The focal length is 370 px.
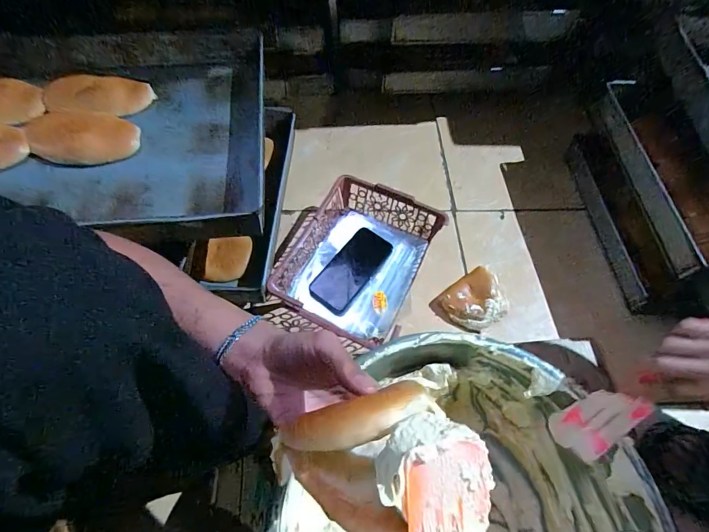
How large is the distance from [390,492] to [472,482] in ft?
0.155

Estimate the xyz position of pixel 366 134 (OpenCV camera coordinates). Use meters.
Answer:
(0.029, -0.321, 0.887)

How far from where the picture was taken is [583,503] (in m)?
0.452

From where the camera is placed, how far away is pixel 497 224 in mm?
776

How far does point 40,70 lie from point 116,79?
0.556 feet

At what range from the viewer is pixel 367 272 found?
68.0 centimetres

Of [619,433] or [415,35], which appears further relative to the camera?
[415,35]

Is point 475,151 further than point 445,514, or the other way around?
point 475,151

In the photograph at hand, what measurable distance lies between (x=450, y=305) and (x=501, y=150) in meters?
0.452

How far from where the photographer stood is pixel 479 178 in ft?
2.786

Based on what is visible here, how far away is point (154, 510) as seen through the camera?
0.502 m

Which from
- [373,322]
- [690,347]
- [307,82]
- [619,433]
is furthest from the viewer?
[307,82]

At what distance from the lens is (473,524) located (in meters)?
0.198

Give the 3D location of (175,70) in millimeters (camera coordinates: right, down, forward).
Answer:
(-337, -368, 688)

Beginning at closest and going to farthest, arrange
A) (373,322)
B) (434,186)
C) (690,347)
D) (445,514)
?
1. (445,514)
2. (690,347)
3. (373,322)
4. (434,186)

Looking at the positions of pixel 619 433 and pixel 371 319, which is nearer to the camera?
pixel 619 433

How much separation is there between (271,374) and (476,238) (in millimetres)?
579

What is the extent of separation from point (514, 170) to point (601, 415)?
0.602 metres

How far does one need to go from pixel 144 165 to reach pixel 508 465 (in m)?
0.733

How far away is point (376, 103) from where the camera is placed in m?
0.993

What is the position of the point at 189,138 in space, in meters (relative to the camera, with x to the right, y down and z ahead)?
(-0.278, -0.216, 0.617)

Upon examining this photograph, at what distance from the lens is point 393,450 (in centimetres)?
18.8

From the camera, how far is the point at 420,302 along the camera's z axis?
67.1 centimetres
